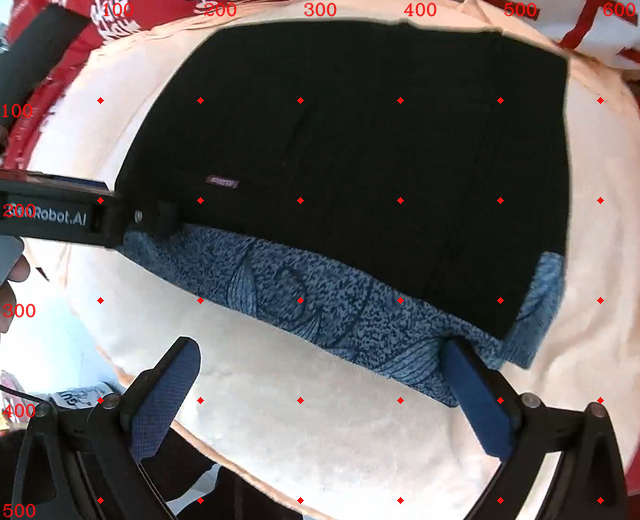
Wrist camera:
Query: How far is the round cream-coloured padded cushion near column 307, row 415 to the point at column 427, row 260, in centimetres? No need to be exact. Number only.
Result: 12
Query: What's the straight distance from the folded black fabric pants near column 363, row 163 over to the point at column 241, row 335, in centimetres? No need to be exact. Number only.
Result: 13
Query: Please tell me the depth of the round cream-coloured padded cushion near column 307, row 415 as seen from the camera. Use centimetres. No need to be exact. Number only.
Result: 16
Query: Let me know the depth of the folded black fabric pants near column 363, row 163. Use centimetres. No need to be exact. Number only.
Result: 12
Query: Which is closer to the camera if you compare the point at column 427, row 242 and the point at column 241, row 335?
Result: point at column 427, row 242
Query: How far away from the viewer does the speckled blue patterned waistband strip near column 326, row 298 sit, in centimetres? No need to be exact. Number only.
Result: 12
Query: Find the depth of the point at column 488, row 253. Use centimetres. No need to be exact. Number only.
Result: 10
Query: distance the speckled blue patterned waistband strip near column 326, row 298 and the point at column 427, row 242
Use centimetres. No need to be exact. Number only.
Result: 5
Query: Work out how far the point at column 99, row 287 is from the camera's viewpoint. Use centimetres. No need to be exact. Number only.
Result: 24
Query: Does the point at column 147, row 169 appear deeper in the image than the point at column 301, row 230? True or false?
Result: true
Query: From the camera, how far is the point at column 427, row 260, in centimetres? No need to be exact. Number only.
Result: 11
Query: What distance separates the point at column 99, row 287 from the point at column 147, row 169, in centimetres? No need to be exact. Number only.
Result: 17
